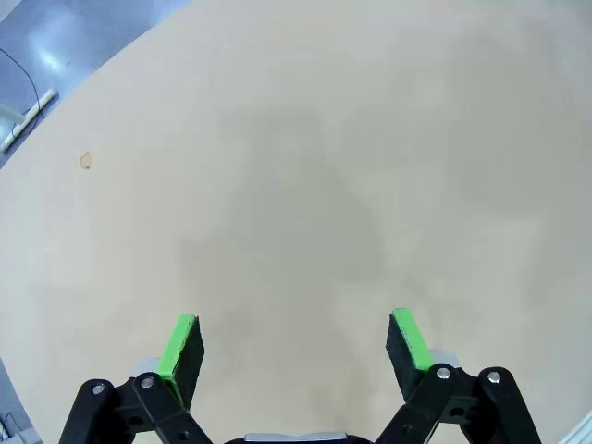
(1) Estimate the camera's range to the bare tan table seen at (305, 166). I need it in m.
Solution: 0.263 m.
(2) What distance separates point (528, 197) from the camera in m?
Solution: 0.239 m.
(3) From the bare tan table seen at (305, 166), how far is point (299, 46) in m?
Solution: 0.119 m.
